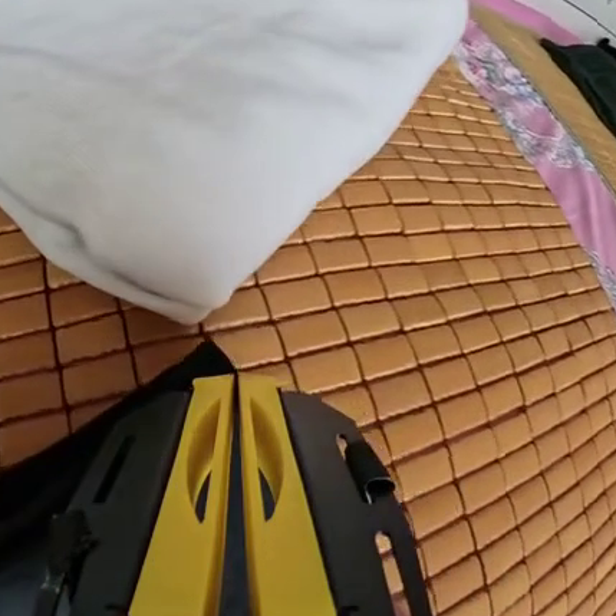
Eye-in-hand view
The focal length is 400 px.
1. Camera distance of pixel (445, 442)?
about 22.1 cm
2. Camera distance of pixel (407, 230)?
about 28.4 cm
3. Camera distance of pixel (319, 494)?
about 7.6 cm
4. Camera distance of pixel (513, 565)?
about 20.2 cm
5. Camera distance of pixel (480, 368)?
about 25.2 cm
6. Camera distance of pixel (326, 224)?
about 26.2 cm
